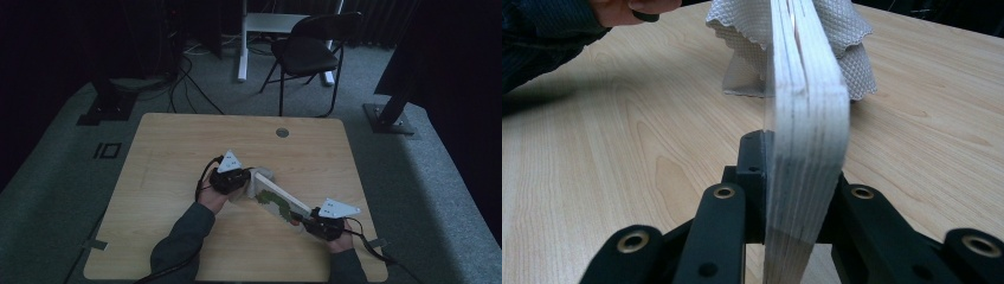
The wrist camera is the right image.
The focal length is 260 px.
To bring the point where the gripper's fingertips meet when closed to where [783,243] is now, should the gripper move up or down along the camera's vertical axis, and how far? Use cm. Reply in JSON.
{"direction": "down", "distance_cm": 2.1}

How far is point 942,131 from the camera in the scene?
218mm

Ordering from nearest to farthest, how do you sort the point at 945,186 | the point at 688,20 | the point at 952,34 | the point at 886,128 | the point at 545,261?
the point at 545,261, the point at 945,186, the point at 886,128, the point at 952,34, the point at 688,20

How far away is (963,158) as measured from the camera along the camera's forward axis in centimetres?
19.5

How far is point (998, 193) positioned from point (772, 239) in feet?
0.621

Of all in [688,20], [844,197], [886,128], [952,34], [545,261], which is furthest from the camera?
[688,20]

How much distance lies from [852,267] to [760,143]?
0.052 meters

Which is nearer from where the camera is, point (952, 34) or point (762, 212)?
point (762, 212)

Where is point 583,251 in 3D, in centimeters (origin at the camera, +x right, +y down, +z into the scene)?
(-10.1, 6.6, 15.3)

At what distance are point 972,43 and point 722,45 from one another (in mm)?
349

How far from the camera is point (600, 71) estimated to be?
0.336 meters

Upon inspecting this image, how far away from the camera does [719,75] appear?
12.30 inches

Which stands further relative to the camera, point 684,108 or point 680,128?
point 684,108

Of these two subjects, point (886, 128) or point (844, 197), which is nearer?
point (844, 197)

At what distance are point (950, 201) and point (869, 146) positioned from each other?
65 mm

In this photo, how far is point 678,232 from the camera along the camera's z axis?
0.069 metres

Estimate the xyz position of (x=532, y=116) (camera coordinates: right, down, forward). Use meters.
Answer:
(-0.227, -0.026, 0.263)

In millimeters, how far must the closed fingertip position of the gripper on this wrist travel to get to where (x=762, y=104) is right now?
155

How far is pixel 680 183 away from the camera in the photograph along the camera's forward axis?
0.189 metres

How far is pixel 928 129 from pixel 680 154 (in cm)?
21.4

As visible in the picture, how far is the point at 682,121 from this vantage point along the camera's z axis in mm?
246

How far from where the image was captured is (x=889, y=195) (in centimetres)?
17.3

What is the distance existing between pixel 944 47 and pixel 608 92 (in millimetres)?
433

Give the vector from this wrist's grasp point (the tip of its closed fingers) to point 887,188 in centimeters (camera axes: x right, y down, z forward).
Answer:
(8.5, 2.6, 6.5)

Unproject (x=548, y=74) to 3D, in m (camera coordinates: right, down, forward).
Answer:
(-0.269, -0.089, 0.337)

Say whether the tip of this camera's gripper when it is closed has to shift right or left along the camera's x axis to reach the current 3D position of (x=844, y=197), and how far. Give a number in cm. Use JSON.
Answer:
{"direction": "right", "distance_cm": 1.7}

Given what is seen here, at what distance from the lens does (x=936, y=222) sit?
0.158 metres
